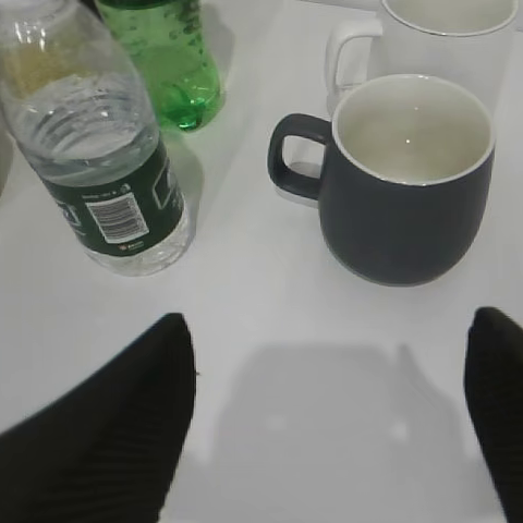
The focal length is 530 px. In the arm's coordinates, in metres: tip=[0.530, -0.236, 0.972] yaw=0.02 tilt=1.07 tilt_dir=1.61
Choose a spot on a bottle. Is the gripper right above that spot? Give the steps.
Bottle: pixel (70, 92)
Spot straight below the gripper: (342, 489)
Error right in the picture ≈ -0.098 m
Error up in the picture ≈ 0.117 m
Picture right, in the arm's axes = (cos(yaw), sin(yaw)) = (cos(0.02), sin(0.02)) = (1.000, 0.020)
Picture up, in the arm's axes = (-sin(yaw), cos(yaw)) = (-0.020, 1.000)
Move = error right · picture right + error up · picture up = -0.098 · (1.000, 0.020) + 0.117 · (-0.020, 1.000) = (-0.100, 0.115) m
New position = tip + move = (0.530, -0.236) + (-0.100, 0.115) = (0.430, -0.121) m
Distance to move = √((-0.100)² + 0.115²) = 0.152 m
Lined up (within 0.02 m)? 0.152 ≥ 0.02, so no
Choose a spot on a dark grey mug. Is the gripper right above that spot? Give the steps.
Dark grey mug: pixel (399, 191)
Spot straight below the gripper: (342, 489)
Error right in the picture ≈ 0.028 m
Error up in the picture ≈ 0.098 m
Picture right, in the arm's axes = (cos(yaw), sin(yaw)) = (cos(0.02), sin(0.02)) = (1.000, 0.020)
Picture up, in the arm's axes = (-sin(yaw), cos(yaw)) = (-0.020, 1.000)
Move = error right · picture right + error up · picture up = 0.028 · (1.000, 0.020) + 0.098 · (-0.020, 1.000) = (0.026, 0.099) m
New position = tip + move = (0.530, -0.236) + (0.026, 0.099) = (0.556, -0.137) m
Distance to move = √(0.026² + 0.099²) = 0.102 m
Lined up (within 0.02 m)? 0.102 ≥ 0.02, so no
